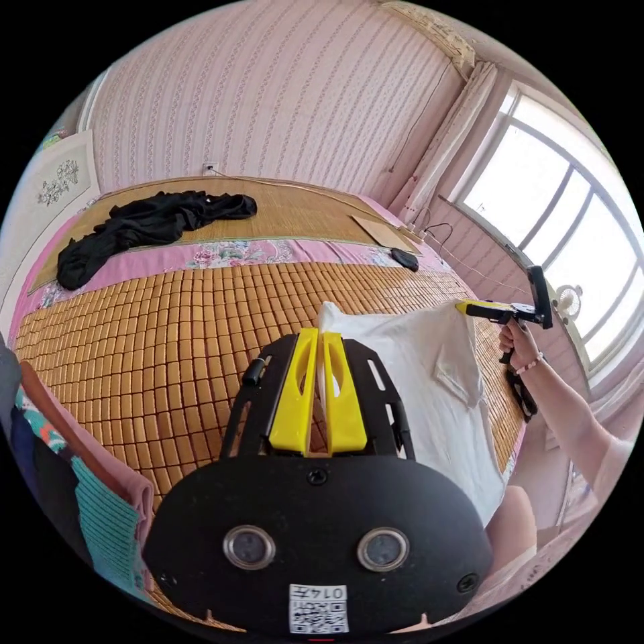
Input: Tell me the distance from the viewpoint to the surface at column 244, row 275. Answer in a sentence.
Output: The surface at column 244, row 275 lies at roughly 46.4 cm from the camera.
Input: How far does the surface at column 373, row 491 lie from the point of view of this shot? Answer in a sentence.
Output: From the lens, the surface at column 373, row 491 is about 4.1 cm away.
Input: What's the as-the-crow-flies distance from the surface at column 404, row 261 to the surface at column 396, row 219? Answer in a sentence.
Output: distance from the surface at column 404, row 261 to the surface at column 396, row 219 is roughly 82.6 cm
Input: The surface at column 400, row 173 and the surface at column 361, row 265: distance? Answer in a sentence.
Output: Measured in 3D, the distance from the surface at column 400, row 173 to the surface at column 361, row 265 is 172.5 cm.
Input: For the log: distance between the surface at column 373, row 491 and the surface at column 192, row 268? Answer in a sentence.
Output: Measured in 3D, the distance from the surface at column 373, row 491 to the surface at column 192, row 268 is 56.3 cm.
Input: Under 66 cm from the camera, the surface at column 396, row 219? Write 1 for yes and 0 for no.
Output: 0
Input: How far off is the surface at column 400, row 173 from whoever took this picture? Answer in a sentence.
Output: The depth of the surface at column 400, row 173 is 149.2 cm.
